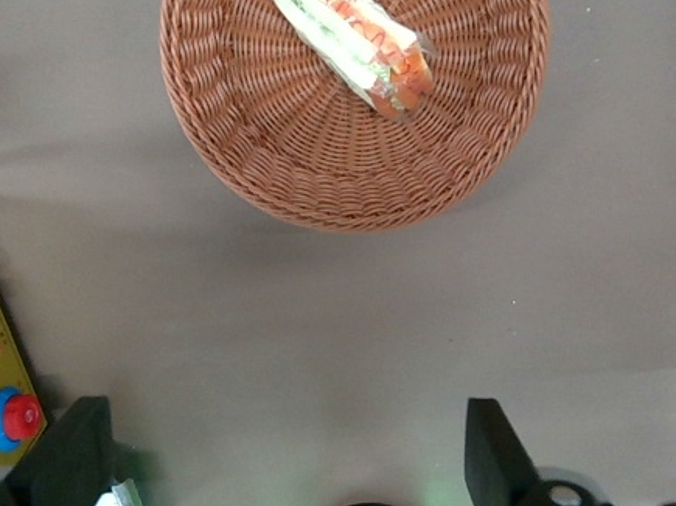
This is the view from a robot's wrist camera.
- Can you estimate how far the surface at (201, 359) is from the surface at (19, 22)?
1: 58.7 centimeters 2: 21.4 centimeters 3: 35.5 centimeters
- 3
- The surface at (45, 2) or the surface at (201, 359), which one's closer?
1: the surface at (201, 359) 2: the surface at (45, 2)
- 2
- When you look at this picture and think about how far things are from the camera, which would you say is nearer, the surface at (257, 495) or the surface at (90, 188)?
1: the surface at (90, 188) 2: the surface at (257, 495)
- 1
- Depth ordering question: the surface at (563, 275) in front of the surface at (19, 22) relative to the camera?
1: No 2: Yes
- 1
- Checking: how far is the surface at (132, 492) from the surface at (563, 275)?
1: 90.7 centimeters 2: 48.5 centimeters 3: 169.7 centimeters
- 2
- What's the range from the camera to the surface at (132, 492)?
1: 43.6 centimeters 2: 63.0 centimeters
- 2
